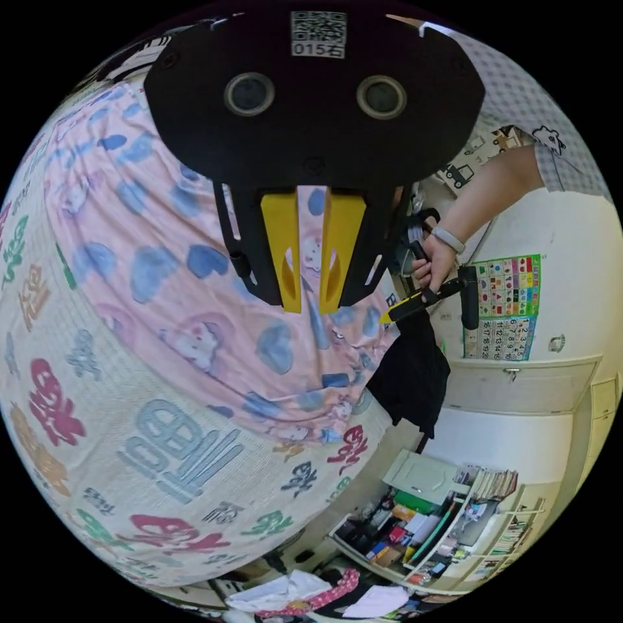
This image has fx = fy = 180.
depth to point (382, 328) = 35 cm
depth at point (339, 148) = 4 cm
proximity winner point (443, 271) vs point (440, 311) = Point (443, 271)
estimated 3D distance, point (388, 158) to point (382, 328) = 35 cm
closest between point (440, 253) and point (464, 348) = Point (440, 253)
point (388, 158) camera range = 4 cm
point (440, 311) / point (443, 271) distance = 135 cm
